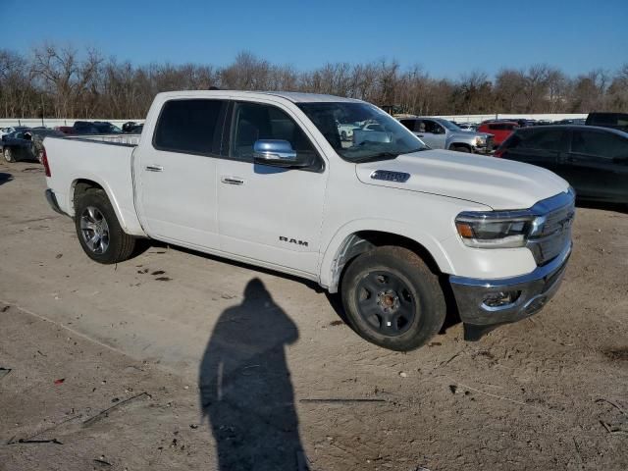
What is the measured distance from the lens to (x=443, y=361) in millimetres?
3760

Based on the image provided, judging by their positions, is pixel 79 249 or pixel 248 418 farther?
pixel 79 249

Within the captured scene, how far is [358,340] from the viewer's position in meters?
4.07

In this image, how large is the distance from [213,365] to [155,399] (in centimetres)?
54

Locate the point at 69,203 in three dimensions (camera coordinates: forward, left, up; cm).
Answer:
(597, 301, 39)

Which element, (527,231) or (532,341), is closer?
(527,231)

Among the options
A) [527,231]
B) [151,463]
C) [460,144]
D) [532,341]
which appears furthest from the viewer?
[460,144]

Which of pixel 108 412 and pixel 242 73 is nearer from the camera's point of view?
pixel 108 412

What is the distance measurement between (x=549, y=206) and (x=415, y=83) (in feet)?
221

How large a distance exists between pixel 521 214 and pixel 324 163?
5.01 feet

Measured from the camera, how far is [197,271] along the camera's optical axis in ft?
18.6

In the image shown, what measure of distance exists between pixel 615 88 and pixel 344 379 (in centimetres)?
9355

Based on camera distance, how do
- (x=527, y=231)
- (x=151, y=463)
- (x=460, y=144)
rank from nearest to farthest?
(x=151, y=463)
(x=527, y=231)
(x=460, y=144)

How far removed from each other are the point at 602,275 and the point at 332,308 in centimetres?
339

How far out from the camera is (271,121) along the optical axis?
4.34m

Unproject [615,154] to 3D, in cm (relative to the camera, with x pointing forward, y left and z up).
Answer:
(897, -557, 150)

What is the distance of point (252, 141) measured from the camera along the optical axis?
4.45 metres

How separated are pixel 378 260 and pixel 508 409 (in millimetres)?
1357

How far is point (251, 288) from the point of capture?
513 centimetres

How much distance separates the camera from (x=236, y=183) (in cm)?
434

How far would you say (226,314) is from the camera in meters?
4.53

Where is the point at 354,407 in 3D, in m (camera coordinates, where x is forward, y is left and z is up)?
(3.15, -0.26, -1.12)

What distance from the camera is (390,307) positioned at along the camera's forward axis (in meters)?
3.85
